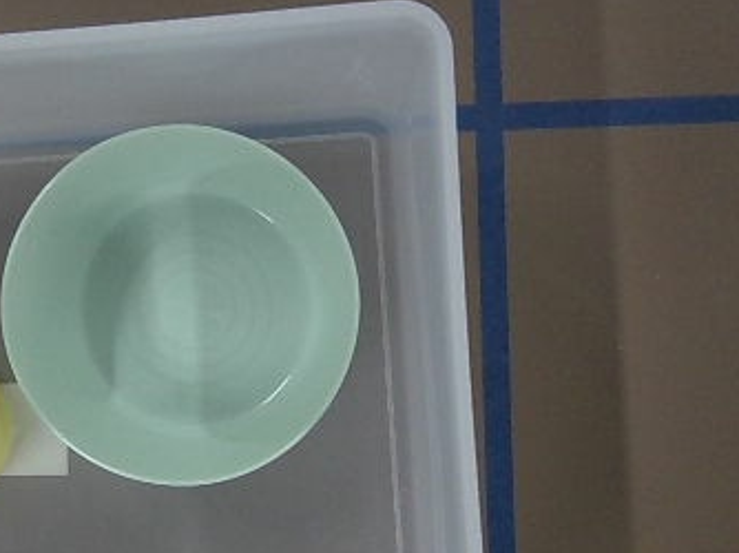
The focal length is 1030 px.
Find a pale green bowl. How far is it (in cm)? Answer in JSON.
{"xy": [180, 293], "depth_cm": 38.4}
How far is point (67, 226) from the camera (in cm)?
36.6
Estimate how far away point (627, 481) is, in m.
0.376
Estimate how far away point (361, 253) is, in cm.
38.3
